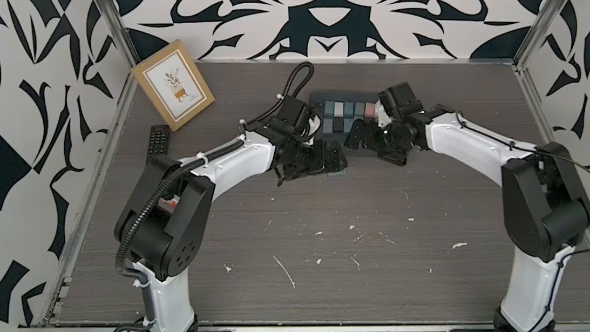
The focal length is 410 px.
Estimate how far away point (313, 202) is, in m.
0.95
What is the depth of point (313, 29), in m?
1.18
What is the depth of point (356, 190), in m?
0.98
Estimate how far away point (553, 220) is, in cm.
51.5
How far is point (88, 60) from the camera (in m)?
1.04
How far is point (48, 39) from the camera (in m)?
0.88
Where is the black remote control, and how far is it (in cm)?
(158, 134), 103.2 cm
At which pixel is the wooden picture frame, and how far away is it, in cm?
(175, 85), 105.2 cm
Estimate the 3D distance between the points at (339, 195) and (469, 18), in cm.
64.2
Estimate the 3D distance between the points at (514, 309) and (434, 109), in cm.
34.0
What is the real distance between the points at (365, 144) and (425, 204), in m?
0.23
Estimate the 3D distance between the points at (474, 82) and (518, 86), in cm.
12.6
